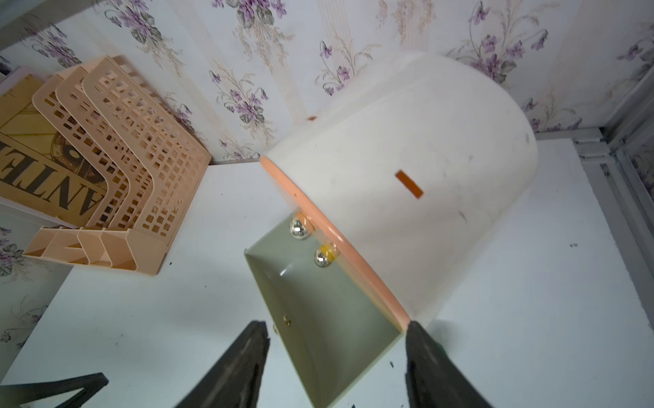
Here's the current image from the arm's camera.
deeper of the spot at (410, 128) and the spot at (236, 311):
The spot at (236, 311).
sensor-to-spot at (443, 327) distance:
31.1 cm.
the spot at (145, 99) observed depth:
48.7 cm.
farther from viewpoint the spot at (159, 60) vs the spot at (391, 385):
The spot at (159, 60).
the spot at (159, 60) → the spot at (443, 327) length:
65.1 cm.
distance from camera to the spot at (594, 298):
28.0 cm.
